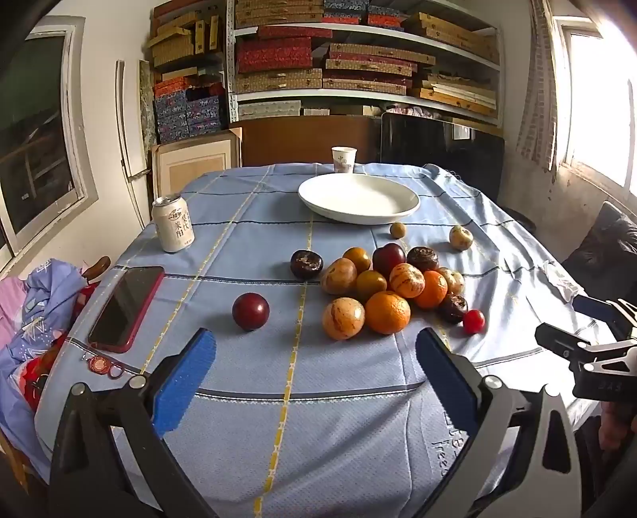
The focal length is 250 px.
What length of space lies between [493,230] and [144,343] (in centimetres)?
65.4

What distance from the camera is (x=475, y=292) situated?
292mm

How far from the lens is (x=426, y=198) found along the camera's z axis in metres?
0.574

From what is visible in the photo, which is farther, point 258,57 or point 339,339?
point 258,57

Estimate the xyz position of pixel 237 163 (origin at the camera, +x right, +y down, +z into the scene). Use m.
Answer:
(-0.475, -0.612, 1.364)

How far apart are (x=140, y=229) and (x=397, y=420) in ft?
5.766

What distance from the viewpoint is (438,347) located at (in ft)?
0.286

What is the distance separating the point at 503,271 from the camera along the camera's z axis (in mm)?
321

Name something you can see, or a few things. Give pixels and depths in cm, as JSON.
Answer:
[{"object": "red-cased phone", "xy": [127, 307], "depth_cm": 25.9}, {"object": "empty white plate", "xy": [359, 198], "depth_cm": 53.9}, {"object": "paper cup", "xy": [343, 159], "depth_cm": 65.7}, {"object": "dark red plum", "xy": [250, 311], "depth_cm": 24.0}, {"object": "white drink can", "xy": [173, 224], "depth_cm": 35.0}]

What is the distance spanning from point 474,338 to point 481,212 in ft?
1.417

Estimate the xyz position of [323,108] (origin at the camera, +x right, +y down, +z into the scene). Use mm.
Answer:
(53, -1004, 1369)

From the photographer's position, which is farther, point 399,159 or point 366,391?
point 399,159

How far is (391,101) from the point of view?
1310mm

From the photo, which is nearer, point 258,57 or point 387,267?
point 387,267

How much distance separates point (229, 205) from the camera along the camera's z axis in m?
0.527

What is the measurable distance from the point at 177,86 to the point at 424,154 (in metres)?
1.731

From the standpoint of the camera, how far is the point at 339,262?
29.3 centimetres

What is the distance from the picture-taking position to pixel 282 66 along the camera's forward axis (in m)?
1.054
